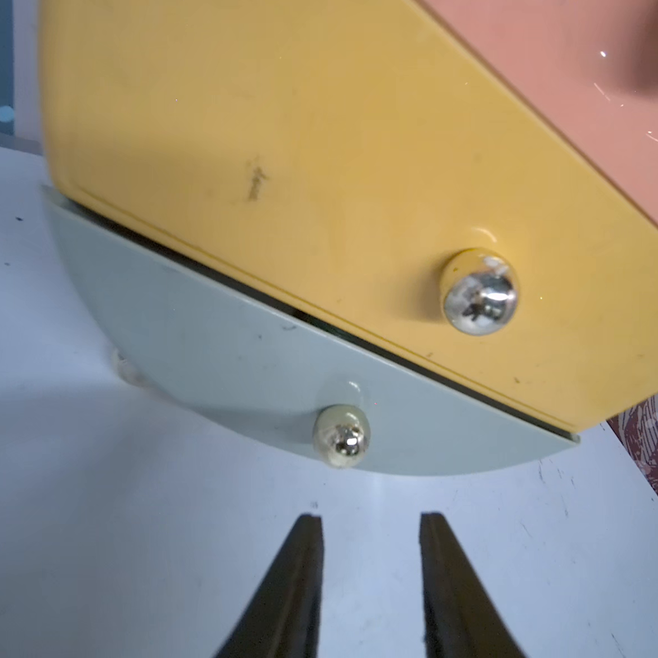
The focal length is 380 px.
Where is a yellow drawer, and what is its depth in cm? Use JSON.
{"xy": [290, 130], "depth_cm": 7.0}
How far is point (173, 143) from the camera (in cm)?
7.3
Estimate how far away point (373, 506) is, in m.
0.207
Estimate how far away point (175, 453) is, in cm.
16.6
